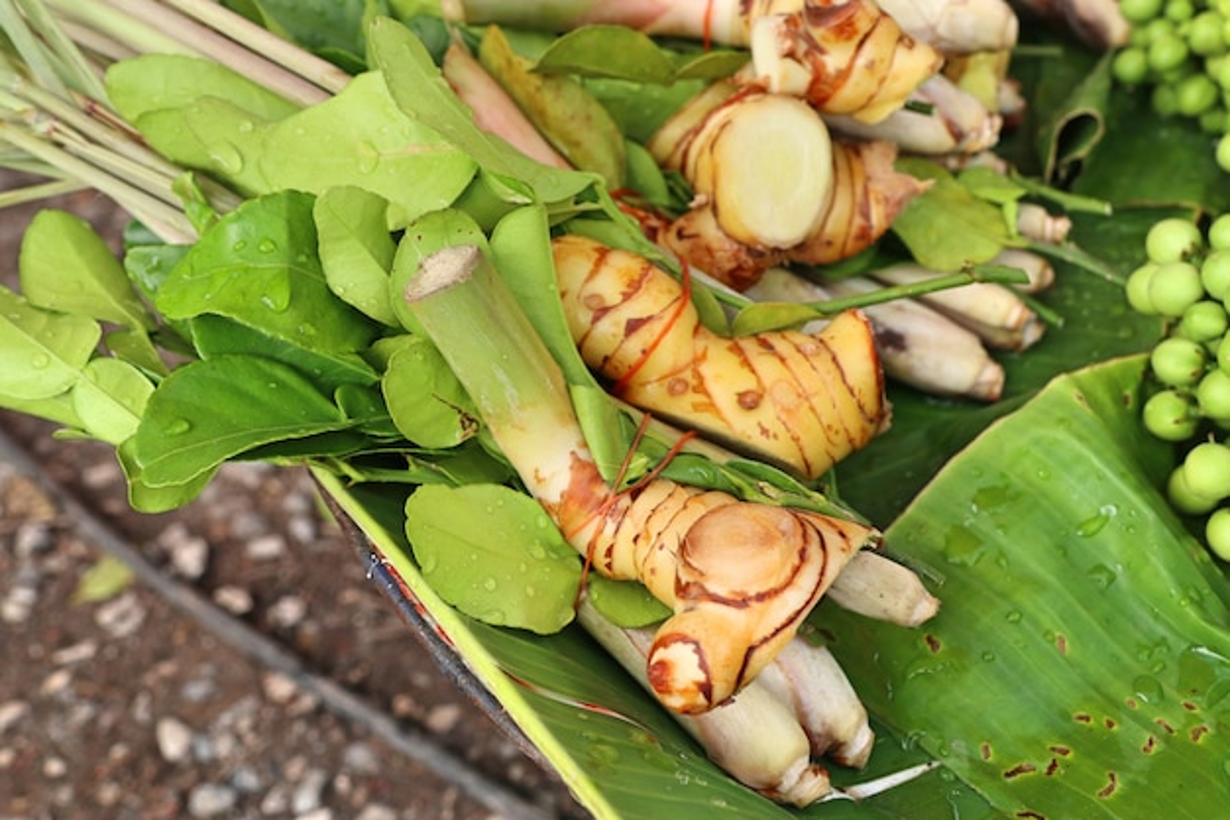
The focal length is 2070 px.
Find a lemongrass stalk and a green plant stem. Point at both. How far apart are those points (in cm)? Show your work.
Lemongrass stalk: at (731, 724), depth ~ 50.3 cm
Green plant stem: at (500, 364), depth ~ 50.1 cm
Difference in the image plane ~ 10.4 cm
Depth difference = 50.3 - 50.1 = 0.2 cm
Total distance = sqrt(difference in the image plane**2 + depth difference**2) = sqrt(10.4**2 + 0.2**2) = 10.4 cm
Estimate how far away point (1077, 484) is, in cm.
55.1
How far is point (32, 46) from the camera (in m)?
0.557
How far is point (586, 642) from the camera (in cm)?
52.9
